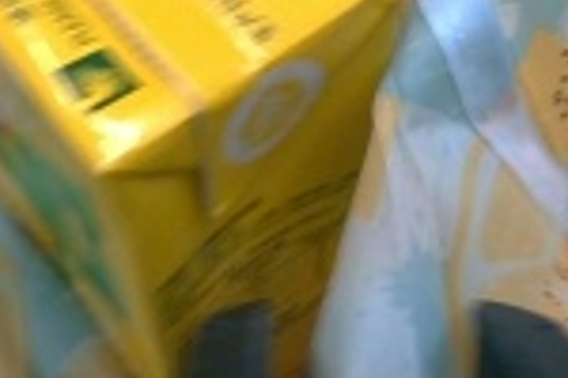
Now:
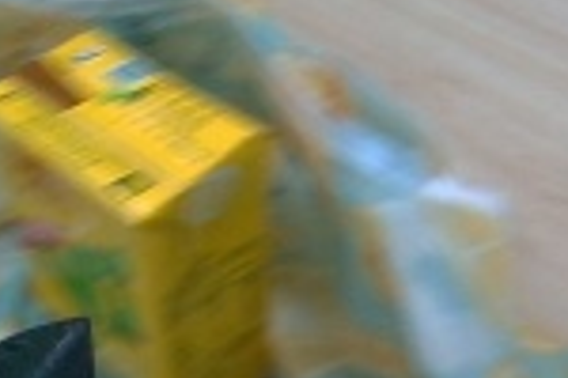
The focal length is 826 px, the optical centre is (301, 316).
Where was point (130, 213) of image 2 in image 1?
[101, 141]
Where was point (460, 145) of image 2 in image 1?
out of view
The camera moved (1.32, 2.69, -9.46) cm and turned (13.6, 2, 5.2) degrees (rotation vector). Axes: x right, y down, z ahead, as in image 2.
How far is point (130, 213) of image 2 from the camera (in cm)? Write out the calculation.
Same point in image 1: (101, 141)
Lens distortion: small
Without the rotation = (101, 141) rotated by (-13.6, -2, -5.2) degrees = (68, 359)
Parallax in y = 359 - 213 = 146 px
Pixels from centre = 359 - 316 = 43 px
Depth = (focal length * move down - pixels from centre * move ahead) / parallax = (826 * 2.69 - 43 * (-9.46)) / 146 = (2221.94 - (-406.78)) / 146 = 2628.72 / 146 = 18.0 cm
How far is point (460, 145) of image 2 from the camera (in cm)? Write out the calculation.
Same point in image 1: out of view, so can't triangulate
Estimated depth ~ 35.3 cm
